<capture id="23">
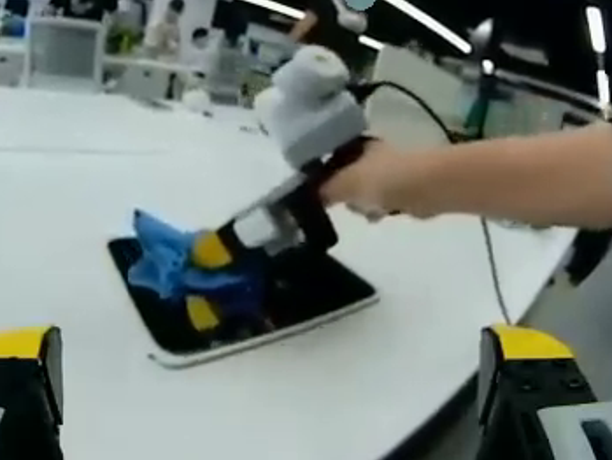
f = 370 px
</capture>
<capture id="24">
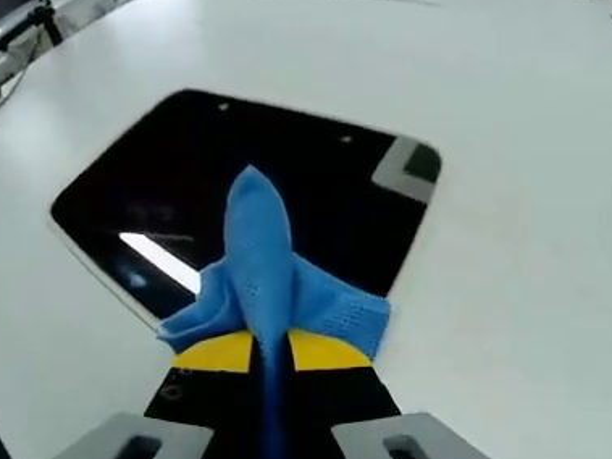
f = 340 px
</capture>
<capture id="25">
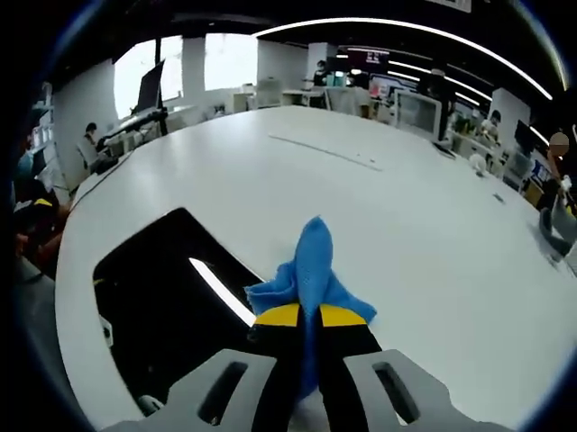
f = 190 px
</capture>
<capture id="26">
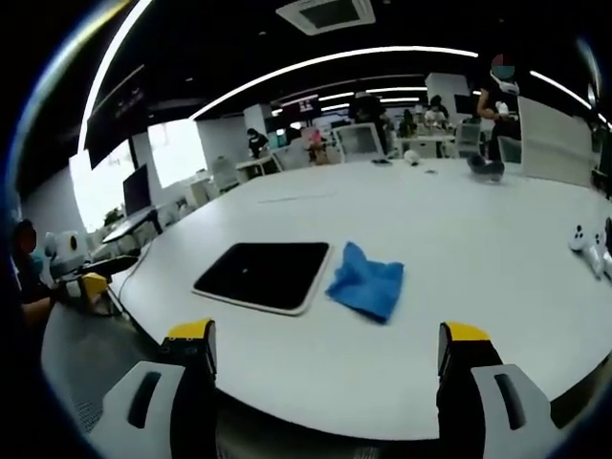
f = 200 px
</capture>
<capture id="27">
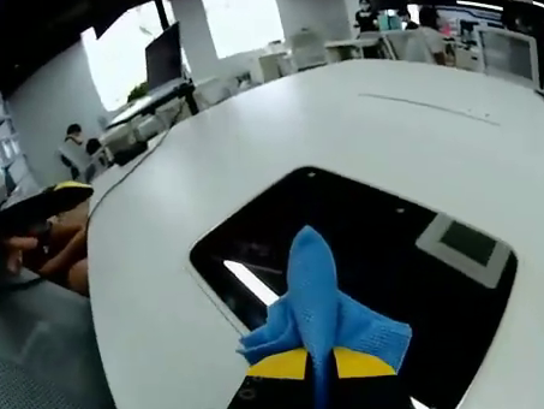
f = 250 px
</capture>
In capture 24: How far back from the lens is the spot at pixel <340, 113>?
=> approx. 0.227 meters
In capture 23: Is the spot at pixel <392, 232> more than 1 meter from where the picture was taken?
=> no
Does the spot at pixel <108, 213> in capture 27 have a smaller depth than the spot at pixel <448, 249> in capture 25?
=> no
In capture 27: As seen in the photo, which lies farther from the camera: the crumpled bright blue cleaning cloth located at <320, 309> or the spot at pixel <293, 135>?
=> the spot at pixel <293, 135>
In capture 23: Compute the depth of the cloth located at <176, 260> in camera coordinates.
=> approx. 0.298 meters
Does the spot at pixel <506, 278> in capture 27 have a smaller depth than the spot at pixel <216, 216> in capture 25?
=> yes
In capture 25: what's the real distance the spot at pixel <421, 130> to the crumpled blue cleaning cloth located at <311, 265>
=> approx. 1.691 meters
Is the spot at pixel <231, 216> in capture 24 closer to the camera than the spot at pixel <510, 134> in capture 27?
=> yes
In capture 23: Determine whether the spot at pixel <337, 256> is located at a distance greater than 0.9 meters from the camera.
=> no
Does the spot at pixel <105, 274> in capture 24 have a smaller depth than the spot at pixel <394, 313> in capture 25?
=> no
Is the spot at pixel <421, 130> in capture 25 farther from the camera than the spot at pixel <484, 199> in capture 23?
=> yes
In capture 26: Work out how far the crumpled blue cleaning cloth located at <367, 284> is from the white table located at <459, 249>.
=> approx. 0.179 meters
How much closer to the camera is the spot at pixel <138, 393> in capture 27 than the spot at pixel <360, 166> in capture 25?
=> 0.214 meters
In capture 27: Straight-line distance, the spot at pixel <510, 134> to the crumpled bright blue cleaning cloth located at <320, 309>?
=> approx. 0.408 meters
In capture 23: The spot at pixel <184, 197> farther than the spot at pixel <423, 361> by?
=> approx. 0.178 meters
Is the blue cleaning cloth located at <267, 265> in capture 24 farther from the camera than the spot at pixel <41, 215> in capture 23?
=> no
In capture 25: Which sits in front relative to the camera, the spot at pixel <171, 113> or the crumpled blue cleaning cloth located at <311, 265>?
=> the crumpled blue cleaning cloth located at <311, 265>
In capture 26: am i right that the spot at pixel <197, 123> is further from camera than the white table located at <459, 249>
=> yes
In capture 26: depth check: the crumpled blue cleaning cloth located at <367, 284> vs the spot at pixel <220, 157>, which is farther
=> the spot at pixel <220, 157>
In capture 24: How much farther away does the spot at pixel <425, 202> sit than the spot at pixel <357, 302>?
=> approx. 0.046 meters
